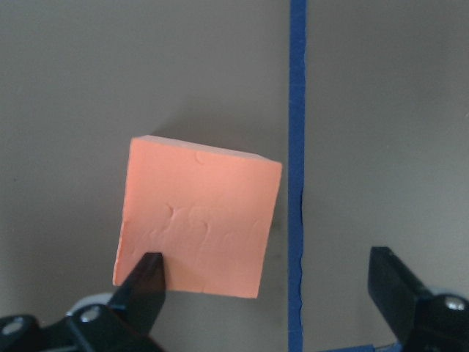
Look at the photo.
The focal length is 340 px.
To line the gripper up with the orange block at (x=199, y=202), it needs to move 2.7 centimeters left.
